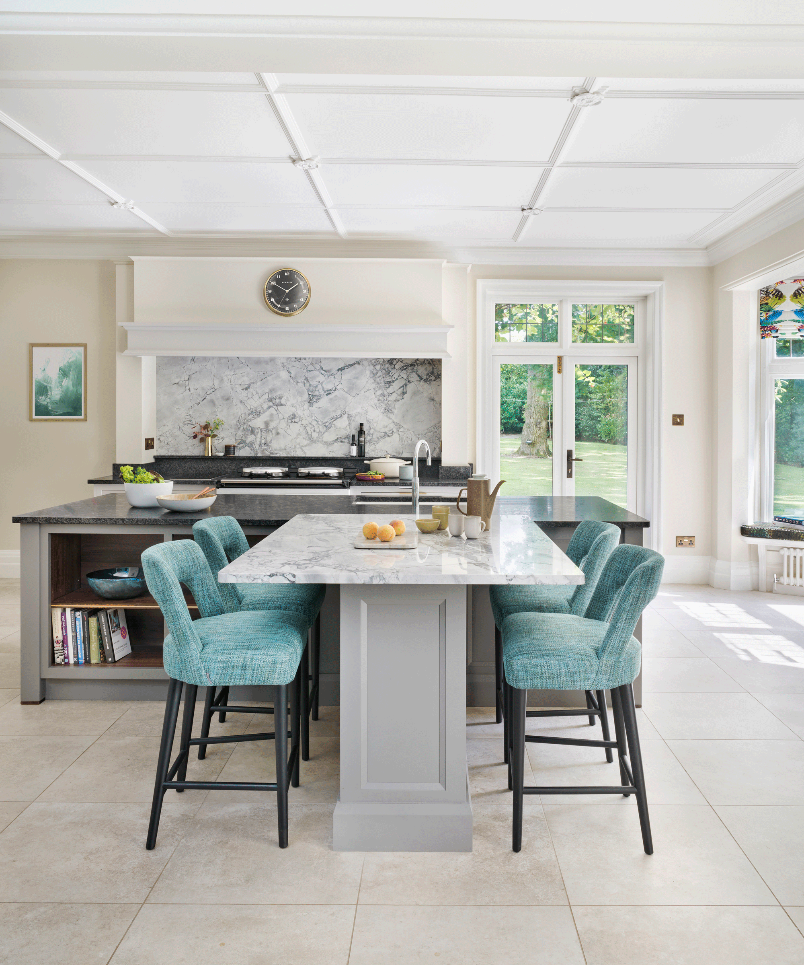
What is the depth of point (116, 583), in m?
3.346
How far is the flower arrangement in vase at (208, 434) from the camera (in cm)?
613.7
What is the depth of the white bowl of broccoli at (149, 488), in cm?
356.4
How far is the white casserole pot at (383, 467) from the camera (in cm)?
559.4
